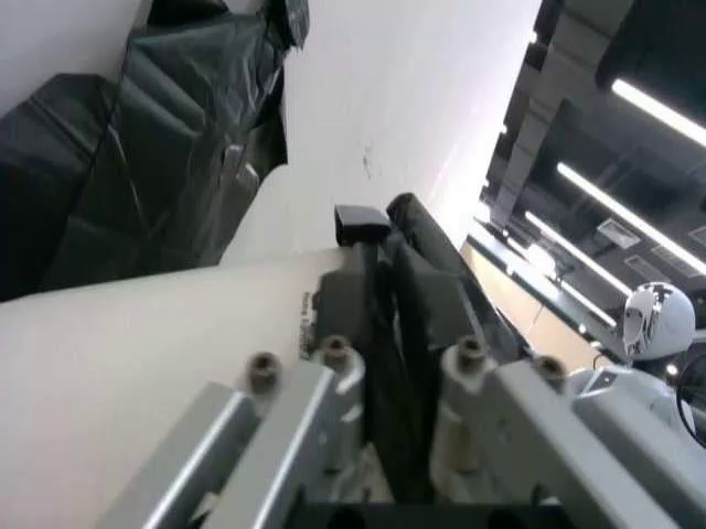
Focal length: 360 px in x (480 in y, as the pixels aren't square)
<question>From this vantage point, how far off is pixel (164, 245)?</question>
<answer>Around 40.1 centimeters</answer>
<question>Checking: how far is pixel (52, 222) from pixel (119, 197)?</question>
<answer>Around 5.2 centimeters</answer>
<question>Depth-wise, pixel (178, 231) or pixel (93, 231): which comes first?</question>
<answer>Pixel (93, 231)</answer>
<question>closest to cam between pixel (52, 222) and pixel (153, 252)?</question>
<answer>Pixel (52, 222)</answer>
<question>i need the depth for pixel (108, 238)</question>
<answer>Around 33.0 centimeters</answer>
